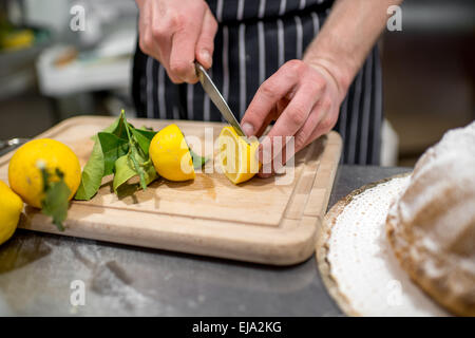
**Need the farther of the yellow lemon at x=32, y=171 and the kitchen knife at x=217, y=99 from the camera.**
The kitchen knife.

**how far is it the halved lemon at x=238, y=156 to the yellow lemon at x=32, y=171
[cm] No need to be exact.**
Just about 20 cm.

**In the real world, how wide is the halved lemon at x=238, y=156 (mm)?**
Around 58 mm across.

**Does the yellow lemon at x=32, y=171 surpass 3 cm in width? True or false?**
True

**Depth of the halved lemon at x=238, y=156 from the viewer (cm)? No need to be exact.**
Roughly 61 cm.

